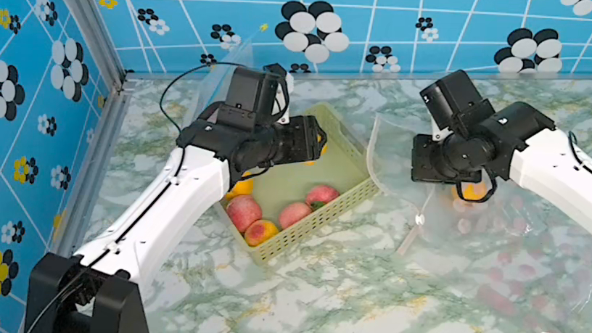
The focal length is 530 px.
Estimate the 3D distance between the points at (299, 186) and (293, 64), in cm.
34.7
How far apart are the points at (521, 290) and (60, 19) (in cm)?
99.3
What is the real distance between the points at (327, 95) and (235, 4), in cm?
27.8
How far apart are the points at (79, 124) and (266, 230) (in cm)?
51.6
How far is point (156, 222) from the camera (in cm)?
50.6
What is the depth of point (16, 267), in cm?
90.9
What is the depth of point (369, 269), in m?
0.938
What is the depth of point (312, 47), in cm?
121.3
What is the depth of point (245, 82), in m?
0.659
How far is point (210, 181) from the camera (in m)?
0.570
